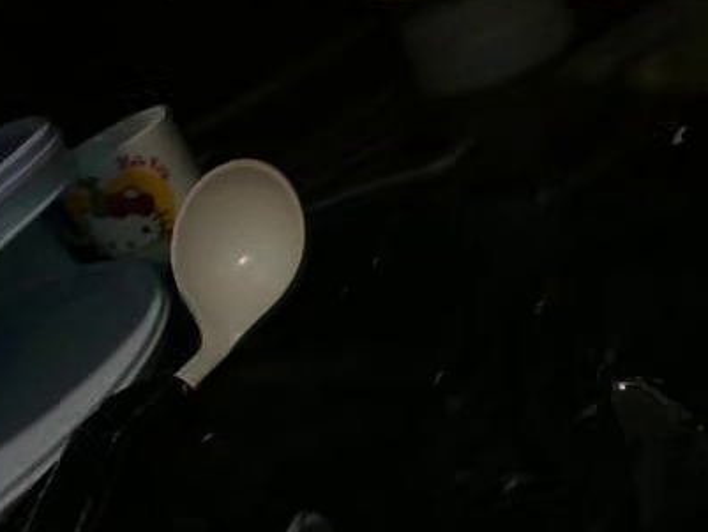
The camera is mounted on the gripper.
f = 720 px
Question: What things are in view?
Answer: A pale ladle, a cup with a cartoon cat, and some bluish-grey rounded items with pale rims are in view.

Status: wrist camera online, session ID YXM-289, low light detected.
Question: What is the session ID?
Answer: The session ID is YXM-289.

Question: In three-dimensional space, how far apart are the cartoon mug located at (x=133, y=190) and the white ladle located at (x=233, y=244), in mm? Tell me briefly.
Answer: About 108 millimetres apart.

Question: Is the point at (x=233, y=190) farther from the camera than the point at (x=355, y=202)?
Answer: no

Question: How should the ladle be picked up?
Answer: Grip it by the handle.

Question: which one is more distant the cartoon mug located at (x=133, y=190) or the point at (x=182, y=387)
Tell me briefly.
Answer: The cartoon mug located at (x=133, y=190), it's more distant.

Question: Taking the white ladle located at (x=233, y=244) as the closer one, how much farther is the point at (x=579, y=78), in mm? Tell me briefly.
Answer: 90 millimetres behind.

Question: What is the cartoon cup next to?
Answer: The cartoon cup is next to the bowl of the ladle, just behind it and to its left.

